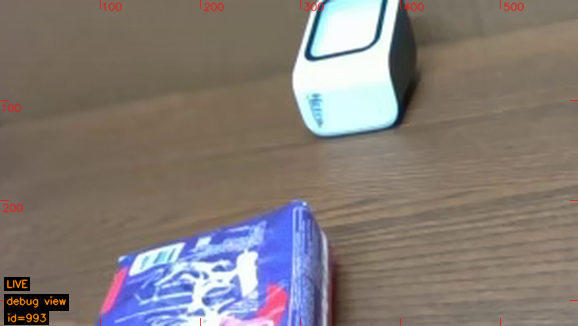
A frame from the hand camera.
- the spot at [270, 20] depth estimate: 72.7 cm
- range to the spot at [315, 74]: 53.3 cm
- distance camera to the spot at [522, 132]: 44.3 cm
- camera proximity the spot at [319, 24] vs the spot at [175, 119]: the spot at [319, 24]
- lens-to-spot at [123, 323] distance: 34.1 cm
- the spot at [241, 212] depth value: 51.0 cm
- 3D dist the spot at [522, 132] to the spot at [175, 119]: 42.7 cm
